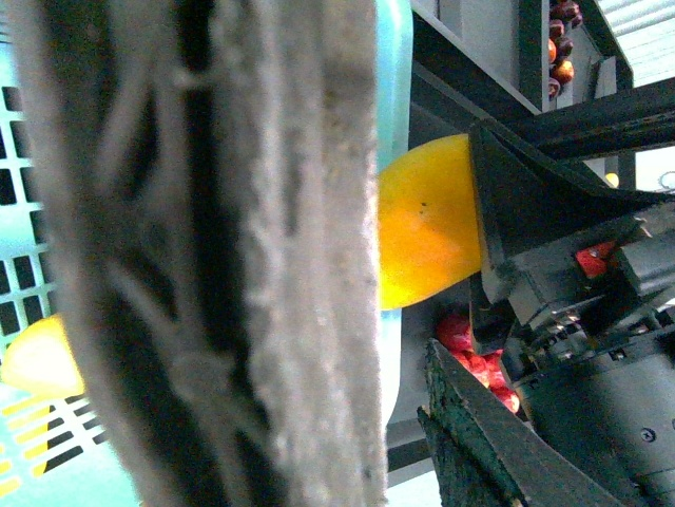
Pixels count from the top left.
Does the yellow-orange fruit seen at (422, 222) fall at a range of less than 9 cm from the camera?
nope
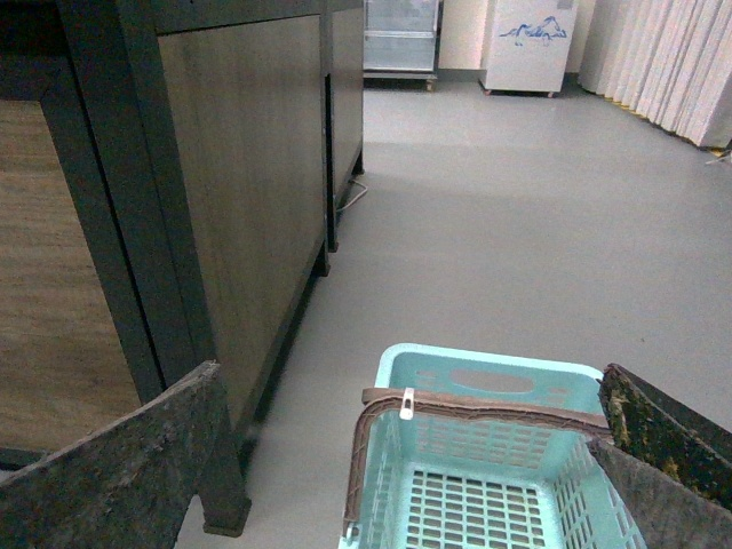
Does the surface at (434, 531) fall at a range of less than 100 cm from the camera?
yep
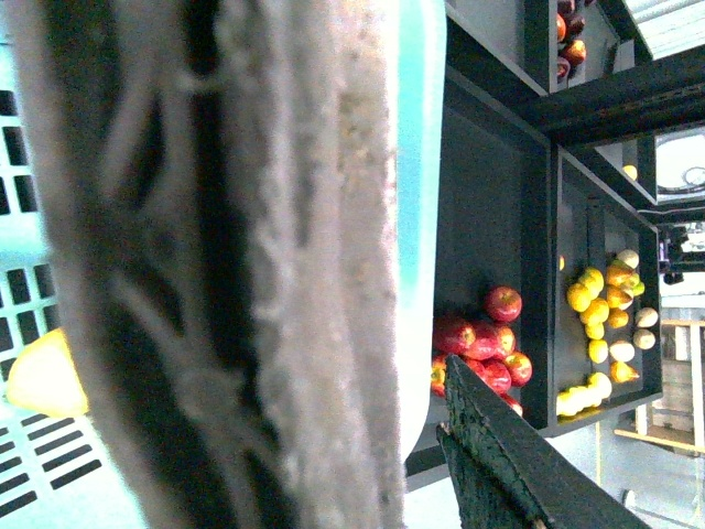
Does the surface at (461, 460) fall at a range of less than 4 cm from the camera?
nope
